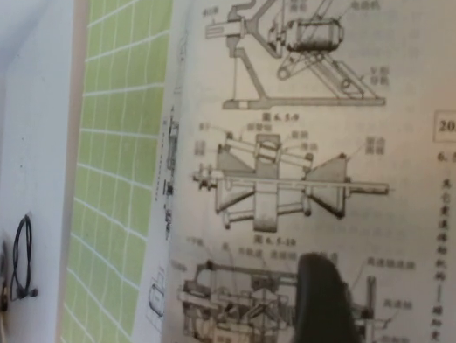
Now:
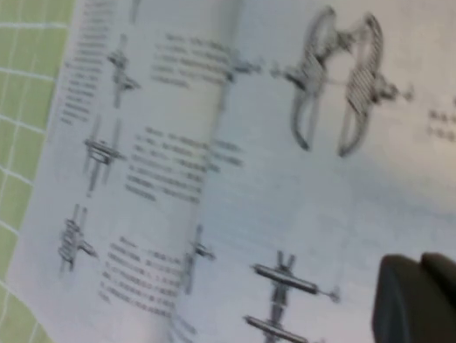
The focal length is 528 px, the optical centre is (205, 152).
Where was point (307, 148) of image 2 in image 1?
moved
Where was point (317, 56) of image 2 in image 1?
moved
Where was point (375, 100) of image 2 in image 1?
moved
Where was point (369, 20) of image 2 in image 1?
moved
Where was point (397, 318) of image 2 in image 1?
on the gripper
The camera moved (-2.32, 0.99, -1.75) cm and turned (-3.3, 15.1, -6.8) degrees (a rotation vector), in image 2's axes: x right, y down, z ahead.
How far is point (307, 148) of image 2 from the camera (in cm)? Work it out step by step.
Same point in image 1: it moved, so can't triangulate
Depth by eye ≈ 19.6 cm
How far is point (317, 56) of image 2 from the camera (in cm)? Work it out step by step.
Same point in image 1: it moved, so can't triangulate
Depth by eye ≈ 19.6 cm
